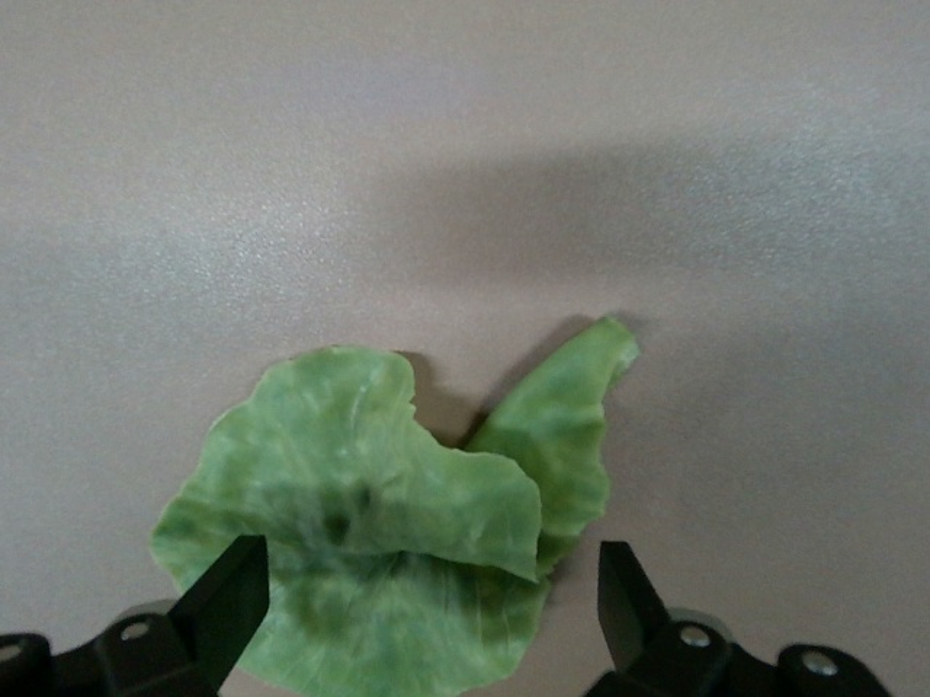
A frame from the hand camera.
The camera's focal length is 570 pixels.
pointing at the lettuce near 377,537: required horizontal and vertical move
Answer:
Left 0.014 meters; up 0.015 meters.
